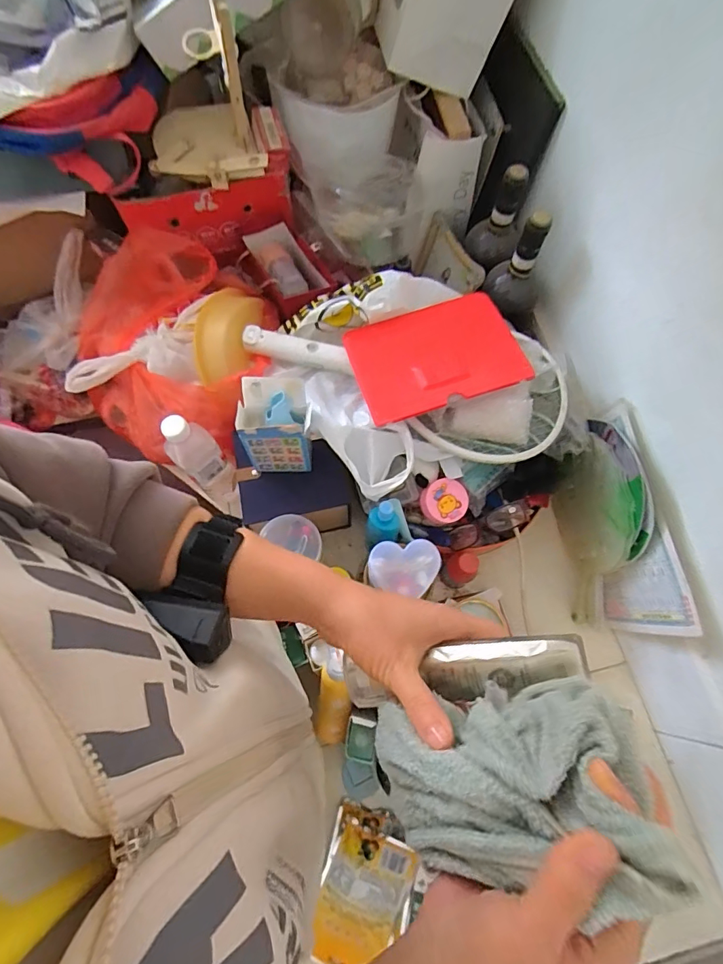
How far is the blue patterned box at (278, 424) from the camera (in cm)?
60.7
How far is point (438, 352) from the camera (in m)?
0.610
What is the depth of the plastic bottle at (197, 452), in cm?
64.1
